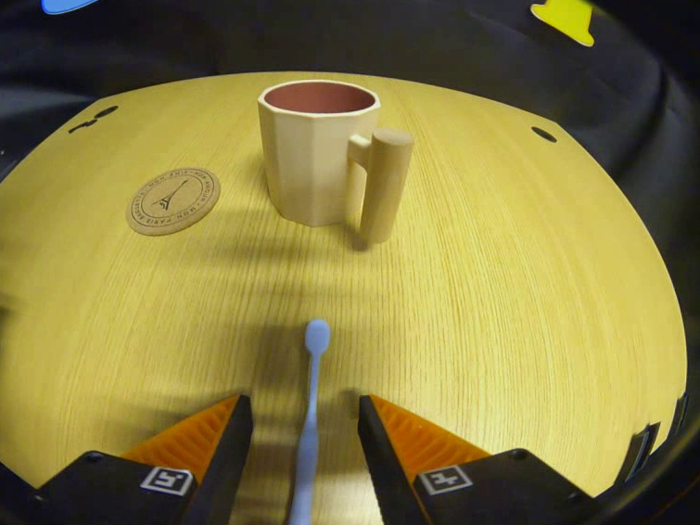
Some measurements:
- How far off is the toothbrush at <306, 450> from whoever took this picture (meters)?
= 0.13
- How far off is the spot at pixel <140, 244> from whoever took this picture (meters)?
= 0.19
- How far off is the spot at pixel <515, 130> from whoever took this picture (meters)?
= 0.40
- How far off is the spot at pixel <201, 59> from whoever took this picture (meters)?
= 0.39
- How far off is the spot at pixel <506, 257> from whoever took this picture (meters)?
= 0.22
